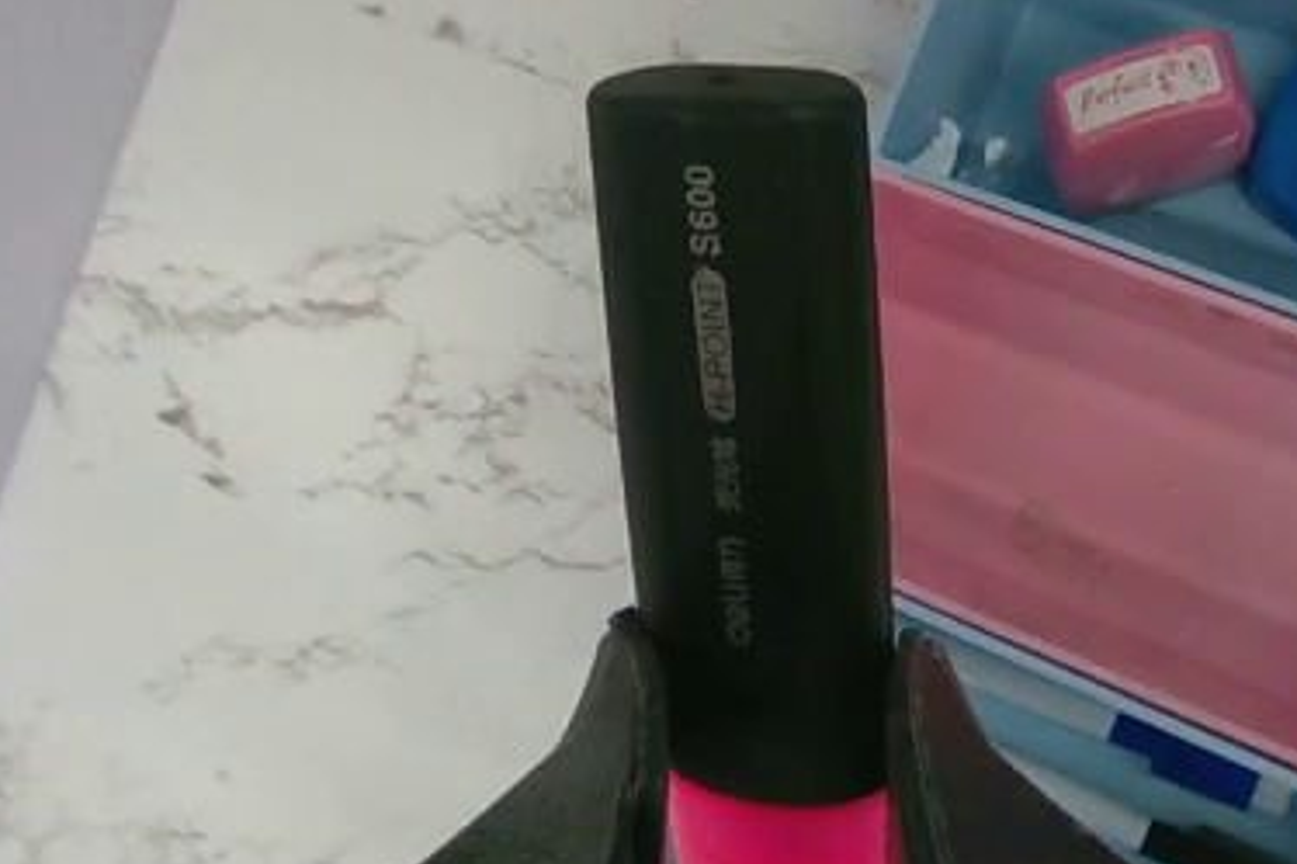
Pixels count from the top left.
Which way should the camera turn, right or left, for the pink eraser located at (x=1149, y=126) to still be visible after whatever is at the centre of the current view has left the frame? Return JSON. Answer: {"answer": "right"}
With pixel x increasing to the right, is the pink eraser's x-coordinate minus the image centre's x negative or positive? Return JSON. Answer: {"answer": "positive"}
